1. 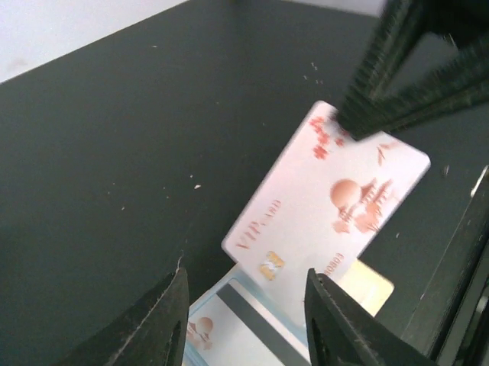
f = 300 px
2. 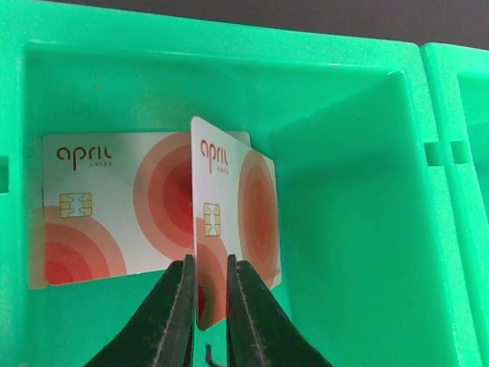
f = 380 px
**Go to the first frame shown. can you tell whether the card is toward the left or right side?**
Right

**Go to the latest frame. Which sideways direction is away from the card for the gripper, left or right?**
Right

